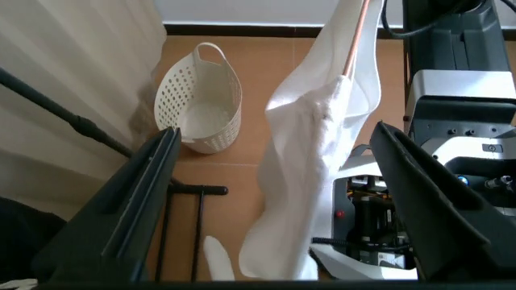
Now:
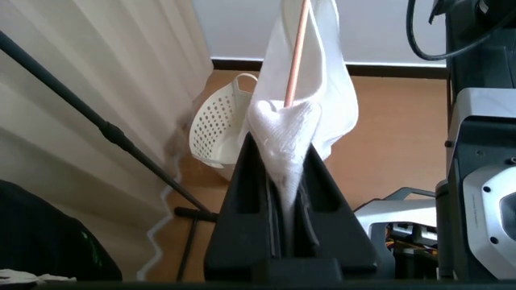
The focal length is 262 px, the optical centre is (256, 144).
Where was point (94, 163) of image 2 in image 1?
[59, 153]
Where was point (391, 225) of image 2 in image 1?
[350, 178]
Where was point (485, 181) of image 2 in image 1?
[434, 151]
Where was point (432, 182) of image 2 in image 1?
hidden
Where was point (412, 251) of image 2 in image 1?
[367, 198]
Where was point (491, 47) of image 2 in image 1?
[439, 31]
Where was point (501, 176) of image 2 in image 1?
[445, 145]
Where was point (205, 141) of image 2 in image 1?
[170, 115]
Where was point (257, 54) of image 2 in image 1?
[212, 18]
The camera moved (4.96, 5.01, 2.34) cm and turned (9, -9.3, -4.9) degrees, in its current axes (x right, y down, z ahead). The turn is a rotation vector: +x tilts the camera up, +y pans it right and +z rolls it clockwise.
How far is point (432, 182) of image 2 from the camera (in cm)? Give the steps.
In image 1: hidden, so can't triangulate
Depth ≈ 109.7 cm
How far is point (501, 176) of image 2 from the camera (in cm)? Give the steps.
In image 1: (445, 145)
Lens distortion: small
Without the rotation = (445, 145) rotated by (-9, 9.3, 4.9) degrees = (521, 211)
Shift in y = 211 − 176 = 35 px
Pixels from centre = 211 − 144 = 67 px
Depth = (focal length × move down − pixels from centre × move ahead) ÷ shift = (262 × 5.01 − 67 × 2.34) ÷ 35 = (1312.62 − 156.78) ÷ 35 = 1155.84 ÷ 35 = 33.0 cm
